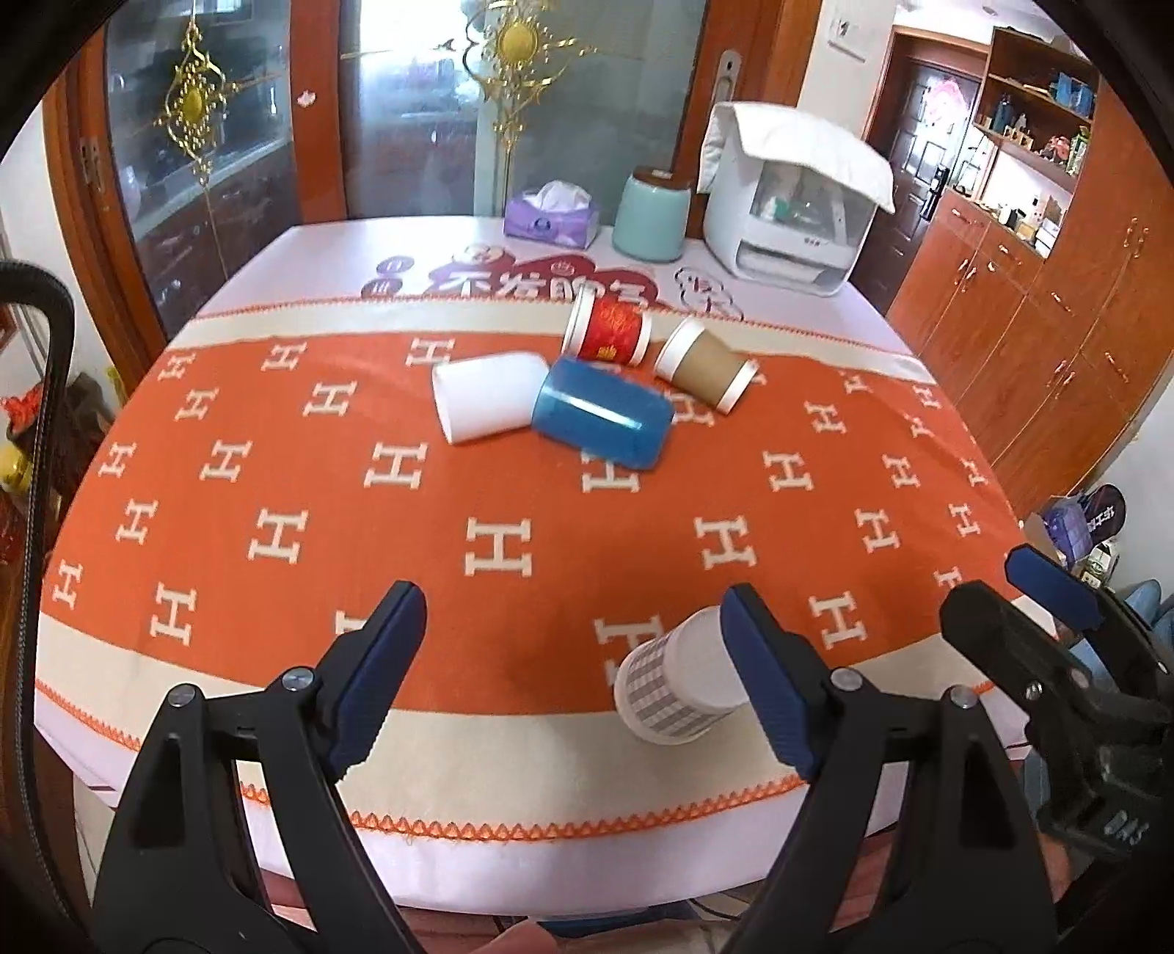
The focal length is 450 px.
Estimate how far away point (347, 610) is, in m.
0.263
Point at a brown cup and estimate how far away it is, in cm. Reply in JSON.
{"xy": [705, 375], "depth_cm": 40.4}
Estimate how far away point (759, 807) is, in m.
0.207
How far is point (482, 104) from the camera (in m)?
0.566
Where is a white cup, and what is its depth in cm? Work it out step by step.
Position in the image: (485, 397)
Edges: (486, 356), (502, 432)
Size in the image = sqrt((502 - 486)^2 + (432 - 356)^2) = 78 px
True size: about 6.3 cm
Distance = focal length * true size / size in the image = 450 * 6.3 / 78 = 36.3 cm
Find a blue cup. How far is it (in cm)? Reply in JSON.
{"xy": [602, 419], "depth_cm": 34.3}
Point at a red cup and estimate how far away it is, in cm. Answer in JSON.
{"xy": [610, 331], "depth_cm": 41.9}
